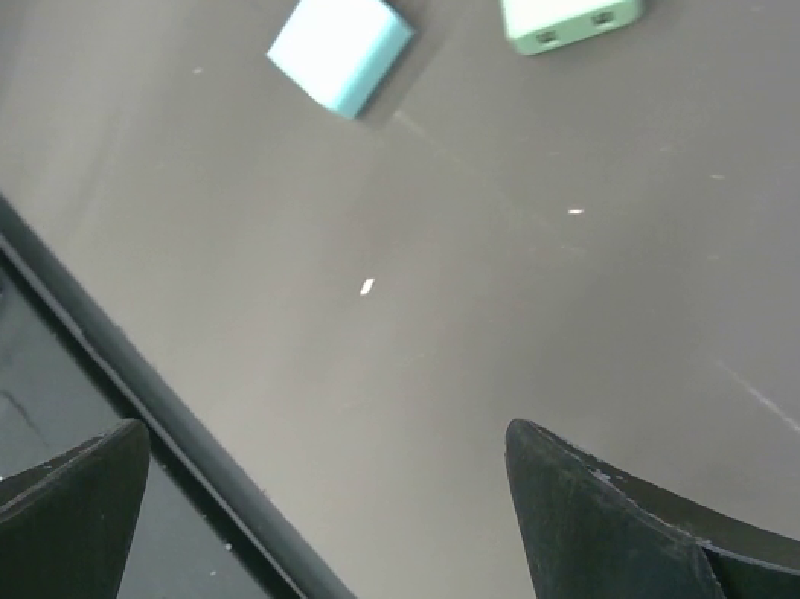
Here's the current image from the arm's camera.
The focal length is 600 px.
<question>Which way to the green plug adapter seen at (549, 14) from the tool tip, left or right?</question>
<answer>Right.</answer>
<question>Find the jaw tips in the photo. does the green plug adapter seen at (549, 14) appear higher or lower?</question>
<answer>Higher.</answer>
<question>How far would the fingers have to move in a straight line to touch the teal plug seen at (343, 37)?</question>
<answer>162 millimeters.</answer>
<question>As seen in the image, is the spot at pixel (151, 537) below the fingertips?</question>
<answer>Yes.</answer>
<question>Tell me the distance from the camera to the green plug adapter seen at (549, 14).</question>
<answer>195 millimeters.</answer>
